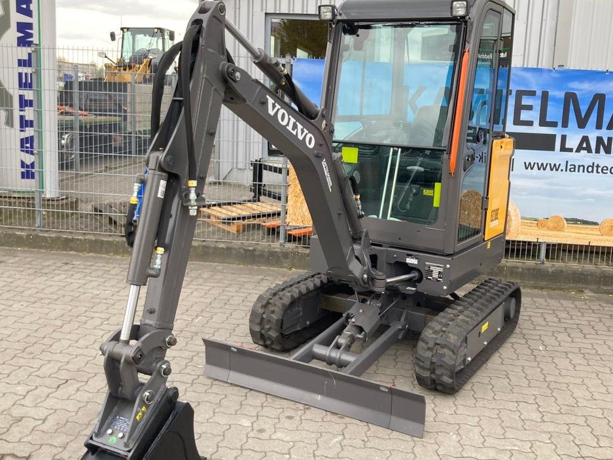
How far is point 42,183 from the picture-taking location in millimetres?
8551

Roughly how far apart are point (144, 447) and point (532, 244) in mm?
5655

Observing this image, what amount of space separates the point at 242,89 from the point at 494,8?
2299 mm

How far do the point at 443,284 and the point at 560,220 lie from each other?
3287 mm

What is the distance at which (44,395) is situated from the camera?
4518 mm

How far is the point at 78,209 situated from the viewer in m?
8.73

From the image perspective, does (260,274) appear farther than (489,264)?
Yes

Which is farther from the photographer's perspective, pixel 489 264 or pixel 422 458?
pixel 489 264

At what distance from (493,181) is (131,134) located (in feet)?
15.0

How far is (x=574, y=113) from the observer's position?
7119 millimetres

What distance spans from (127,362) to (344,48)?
3.00m

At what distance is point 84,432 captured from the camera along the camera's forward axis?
4063mm

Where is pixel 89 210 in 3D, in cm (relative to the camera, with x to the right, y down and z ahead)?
(-281, -26, 881)

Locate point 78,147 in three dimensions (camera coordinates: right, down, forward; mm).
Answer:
(-2841, -1033, 8448)

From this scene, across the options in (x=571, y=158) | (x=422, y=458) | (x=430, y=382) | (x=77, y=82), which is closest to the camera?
(x=422, y=458)

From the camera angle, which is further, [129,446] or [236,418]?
[236,418]

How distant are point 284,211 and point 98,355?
3096mm

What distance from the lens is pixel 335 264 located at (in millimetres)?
4679

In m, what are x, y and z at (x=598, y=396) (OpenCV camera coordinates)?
(2.09, 1.19, 4.70)

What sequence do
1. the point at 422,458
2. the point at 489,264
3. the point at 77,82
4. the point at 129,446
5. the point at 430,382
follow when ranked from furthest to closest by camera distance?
the point at 77,82 > the point at 489,264 > the point at 430,382 > the point at 422,458 > the point at 129,446

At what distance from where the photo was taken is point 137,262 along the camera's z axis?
3.14 meters

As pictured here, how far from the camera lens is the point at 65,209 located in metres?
8.63

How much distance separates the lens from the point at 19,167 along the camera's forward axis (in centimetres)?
868
